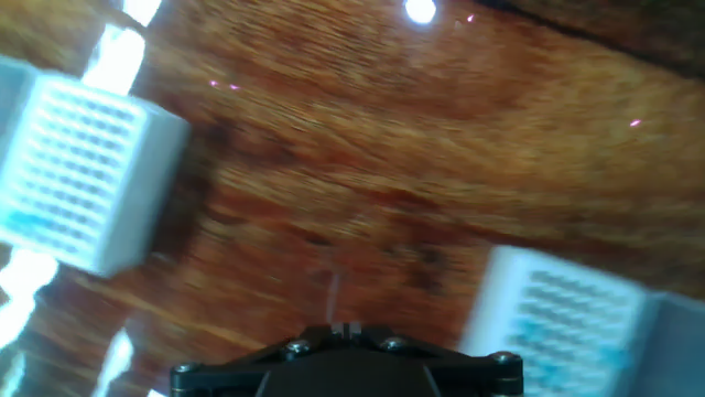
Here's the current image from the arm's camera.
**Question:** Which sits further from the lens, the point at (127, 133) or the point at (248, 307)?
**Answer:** point at (248, 307)

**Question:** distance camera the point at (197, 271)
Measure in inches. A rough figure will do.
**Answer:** 15

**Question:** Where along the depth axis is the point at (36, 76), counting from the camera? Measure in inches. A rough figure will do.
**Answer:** 15

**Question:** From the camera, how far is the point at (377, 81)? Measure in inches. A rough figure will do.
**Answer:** 14

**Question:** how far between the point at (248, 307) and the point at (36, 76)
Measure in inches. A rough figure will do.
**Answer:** 9

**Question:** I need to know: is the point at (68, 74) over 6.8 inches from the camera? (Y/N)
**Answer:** Y.

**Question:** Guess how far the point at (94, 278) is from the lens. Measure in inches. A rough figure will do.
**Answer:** 15

